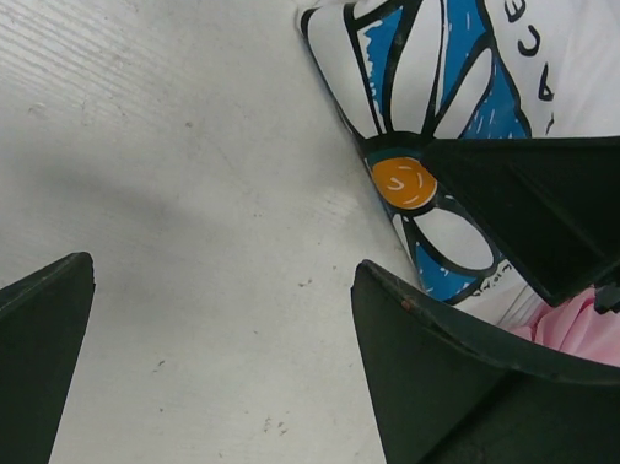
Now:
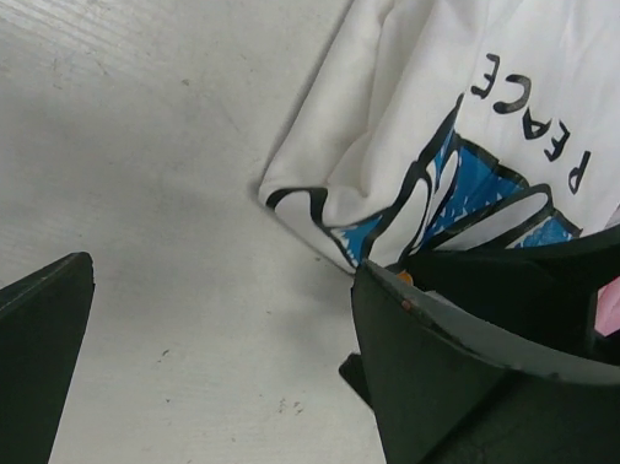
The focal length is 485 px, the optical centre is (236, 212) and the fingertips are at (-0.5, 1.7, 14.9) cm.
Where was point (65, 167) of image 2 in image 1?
[84, 191]
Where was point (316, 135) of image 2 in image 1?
[300, 174]
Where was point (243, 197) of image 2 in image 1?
[235, 225]
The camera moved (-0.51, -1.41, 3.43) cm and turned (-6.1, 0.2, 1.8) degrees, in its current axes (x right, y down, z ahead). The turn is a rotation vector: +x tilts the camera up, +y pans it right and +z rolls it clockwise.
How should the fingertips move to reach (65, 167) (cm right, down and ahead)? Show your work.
Same point in image 1: (84, 191)
Lens distortion: small
Without the rotation = (84, 191) rotated by (6.1, -0.2, -1.8) degrees = (79, 144)
Parallax in y = 144 - 167 = -23 px
Pixels from centre = 144 - 212 = -68 px
Depth = (focal length * move down - pixels from centre * move ahead) / parallax = (485 * (-1.41) - (-68) * 3.43) / (-23) = (-683.85 - (-233.24)) / (-23) = -450.61 / (-23) = 19.6 cm
Right of the camera = (x - centre x) * depth / focal length = (65 - 236) * 19.6 / 485 = -6.9 cm
Down from the camera = (y - centre y) * depth / focal length = (167 - 212) * 19.6 / 485 = -1.8 cm
From the fingertips = (right, down, depth) - fingertips = (-6.9, -1.8, 19.6) - (-0.5, 1.7, 14.9) = (-6.4, -3.5, 4.7) cm
Between the fingers? no
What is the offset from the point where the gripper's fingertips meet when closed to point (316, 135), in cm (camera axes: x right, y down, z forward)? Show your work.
Same point in image 1: (300, 174)
Lens distortion: small
Without the rotation = (300, 174) rotated by (6.1, -0.2, -1.8) degrees = (297, 119)
Parallax in x = 297 - 316 = -19 px
Pixels from centre = 297 - 236 = 61 px
Depth = (focal length * move right - pixels from centre * move ahead) / parallax = (485 * (-0.51) - 61 * 3.43) / (-19) = (-247.35 - 209.23) / (-19) = -456.58 / (-19) = 24.0 cm
Right of the camera = (x - centre x) * depth / focal length = (316 - 236) * 24.0 / 485 = 4.0 cm
Down from the camera = (y - centre y) * depth / focal length = (135 - 212) * 24.0 / 485 = -3.8 cm
From the fingertips = (right, down, depth) - fingertips = (4.0, -3.8, 24.0) - (-0.5, 1.7, 14.9) = (4.5, -5.5, 9.1) cm
Between the fingers? no
